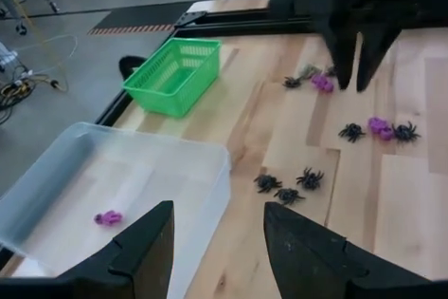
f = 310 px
[request] Suppose the black spider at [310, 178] gets bumped leftward in the photo. Does that move it toward the centre?
[reply] Yes.
[request] If you stood in front of the camera looking at it, would the black spider be on your left?
[reply] Yes.
